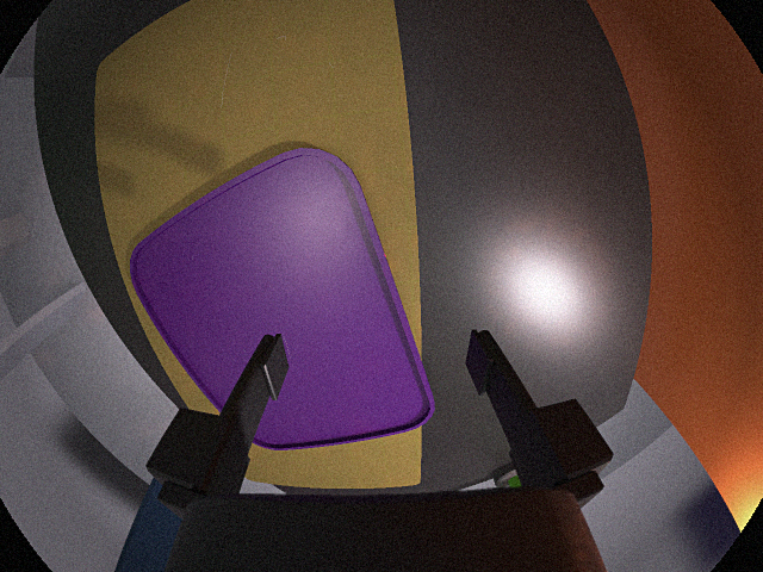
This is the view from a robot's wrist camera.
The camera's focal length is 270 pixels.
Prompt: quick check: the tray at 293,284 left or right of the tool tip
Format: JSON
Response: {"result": "left"}

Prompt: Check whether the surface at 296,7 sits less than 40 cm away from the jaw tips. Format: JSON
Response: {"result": true}

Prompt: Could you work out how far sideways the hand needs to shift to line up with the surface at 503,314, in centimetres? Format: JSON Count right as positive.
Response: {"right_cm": 11.9}

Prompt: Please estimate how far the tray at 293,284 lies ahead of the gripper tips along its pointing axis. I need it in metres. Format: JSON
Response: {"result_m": 0.113}

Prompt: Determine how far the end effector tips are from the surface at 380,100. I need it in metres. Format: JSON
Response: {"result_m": 0.166}

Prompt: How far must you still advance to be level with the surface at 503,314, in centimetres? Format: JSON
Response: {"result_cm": 11.7}

